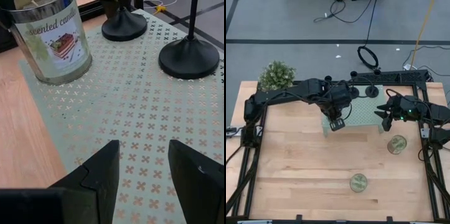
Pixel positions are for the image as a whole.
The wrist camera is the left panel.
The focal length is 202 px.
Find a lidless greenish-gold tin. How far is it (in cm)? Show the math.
Pixel: (51, 40)
Endpoints: (18, 45), (82, 27)
Span in pixels = √((82 - 18)² + (45 - 27)²) = 66 px
Actual span ≈ 7.0 cm
Depth = focal length × actual span / span in pixels = 202 × 7.0 / 66 = 21.4 cm
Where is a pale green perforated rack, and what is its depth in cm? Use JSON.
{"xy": [129, 106], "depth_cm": 21.4}
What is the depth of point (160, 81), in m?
0.231
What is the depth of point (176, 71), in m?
0.224
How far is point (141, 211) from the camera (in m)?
0.156
